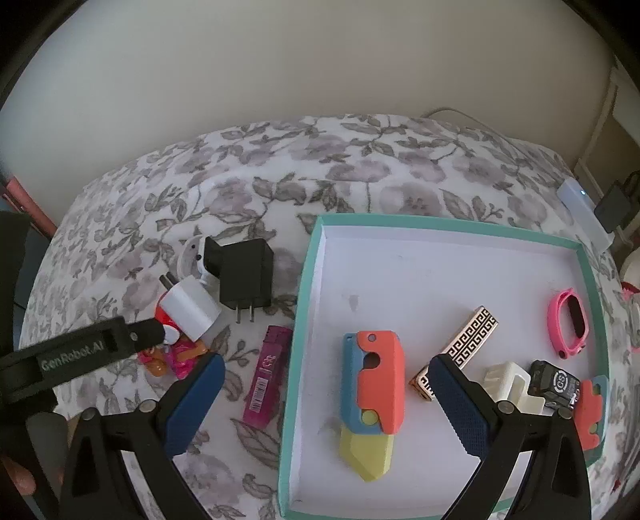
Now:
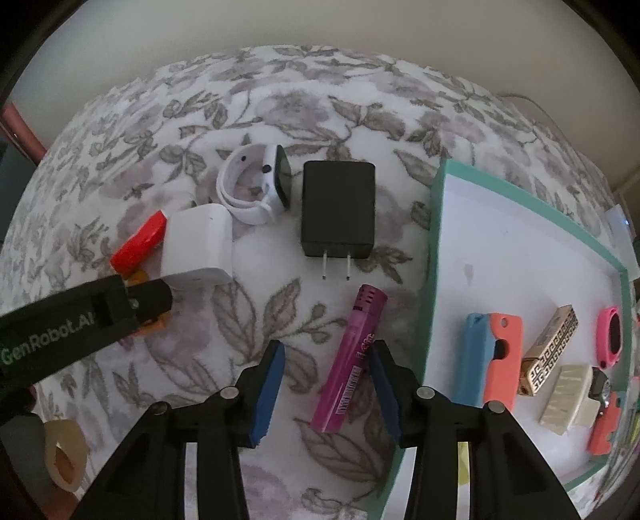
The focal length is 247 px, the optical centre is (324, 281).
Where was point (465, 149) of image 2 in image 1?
[362, 192]
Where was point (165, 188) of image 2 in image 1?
[150, 270]
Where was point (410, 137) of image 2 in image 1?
[311, 198]
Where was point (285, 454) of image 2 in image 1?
[228, 445]
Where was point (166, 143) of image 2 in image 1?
[147, 236]
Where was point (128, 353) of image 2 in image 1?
[134, 383]
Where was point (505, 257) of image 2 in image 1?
[395, 279]
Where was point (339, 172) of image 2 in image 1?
[242, 249]
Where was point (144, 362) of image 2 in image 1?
[144, 388]
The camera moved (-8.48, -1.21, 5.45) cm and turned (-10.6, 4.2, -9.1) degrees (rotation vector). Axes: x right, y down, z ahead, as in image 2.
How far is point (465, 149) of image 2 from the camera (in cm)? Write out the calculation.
Match in image 1: (362, 192)
Lens distortion: too large to triangulate
Depth ≈ 16.7 cm
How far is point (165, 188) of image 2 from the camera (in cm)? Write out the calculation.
Match in image 1: (150, 270)
Lens distortion: too large to triangulate
Depth ≈ 16.4 cm
